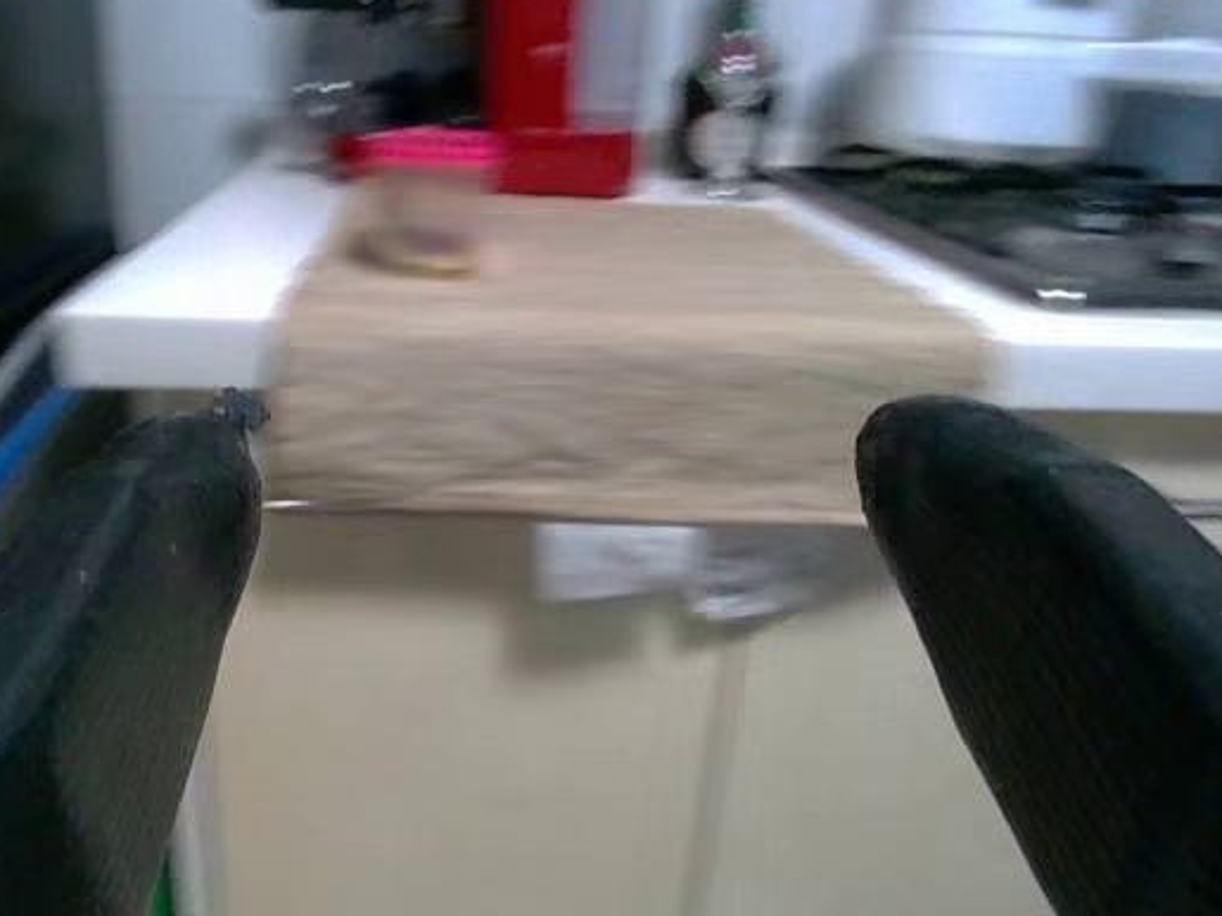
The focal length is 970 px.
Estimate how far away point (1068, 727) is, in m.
0.068
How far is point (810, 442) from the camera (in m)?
0.439
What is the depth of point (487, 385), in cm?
41.7
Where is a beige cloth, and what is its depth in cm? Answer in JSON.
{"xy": [622, 333], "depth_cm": 42.3}
